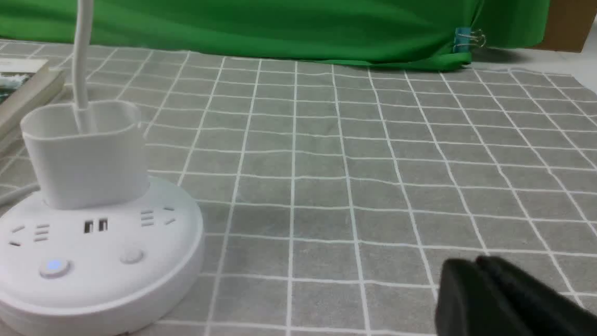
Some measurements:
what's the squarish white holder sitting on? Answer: a round white base with buttons
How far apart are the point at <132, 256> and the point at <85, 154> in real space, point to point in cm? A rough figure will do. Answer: Approx. 7 centimeters
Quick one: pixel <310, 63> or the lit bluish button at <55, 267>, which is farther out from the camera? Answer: Pixel <310, 63>
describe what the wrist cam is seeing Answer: A round white device with two buttons and a squarish holder on top sits at the left of a grey gridded surface, with green fabric behind and a dark gripper tip at the lower right.
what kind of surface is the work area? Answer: grey with a light grid of lines
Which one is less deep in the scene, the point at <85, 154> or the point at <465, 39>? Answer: The point at <85, 154>
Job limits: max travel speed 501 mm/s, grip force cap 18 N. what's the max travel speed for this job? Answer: 501 mm/s
